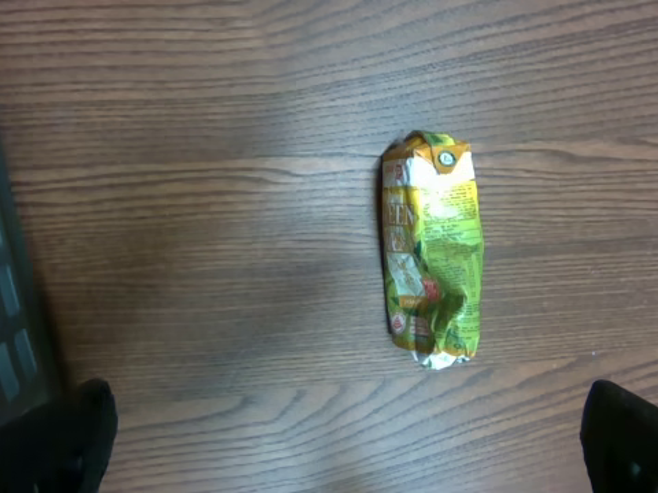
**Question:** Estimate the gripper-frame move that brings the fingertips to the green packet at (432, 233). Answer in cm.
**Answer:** Right: 5.3 cm, down: 3.4 cm, forward: 16.5 cm

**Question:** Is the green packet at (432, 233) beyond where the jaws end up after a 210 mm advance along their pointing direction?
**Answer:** No

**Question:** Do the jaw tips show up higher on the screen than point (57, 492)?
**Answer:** Yes

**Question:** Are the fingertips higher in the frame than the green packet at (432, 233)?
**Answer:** No

